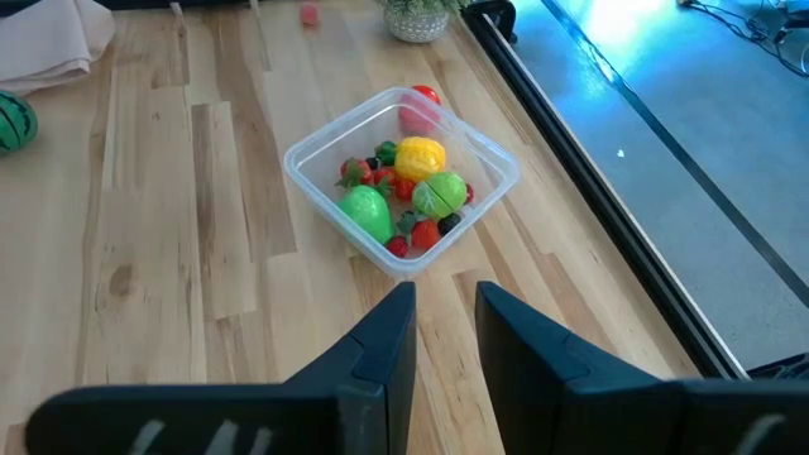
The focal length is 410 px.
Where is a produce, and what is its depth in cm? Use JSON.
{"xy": [420, 152], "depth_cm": 41.5}
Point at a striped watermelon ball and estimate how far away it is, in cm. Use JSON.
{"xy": [18, 118], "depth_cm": 39.8}
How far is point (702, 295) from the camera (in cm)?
153.1
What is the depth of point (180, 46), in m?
0.555
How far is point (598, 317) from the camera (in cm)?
39.6
